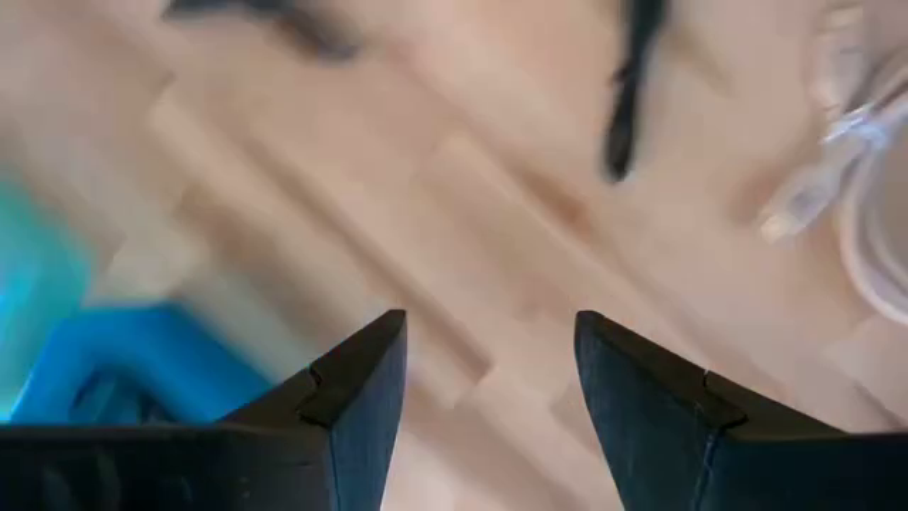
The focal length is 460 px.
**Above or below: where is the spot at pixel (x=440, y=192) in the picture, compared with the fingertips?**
above

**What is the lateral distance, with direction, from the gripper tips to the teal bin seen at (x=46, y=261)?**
290 mm to the left

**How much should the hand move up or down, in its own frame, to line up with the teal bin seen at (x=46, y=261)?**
51 mm down

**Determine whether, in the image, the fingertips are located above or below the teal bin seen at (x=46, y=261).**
below

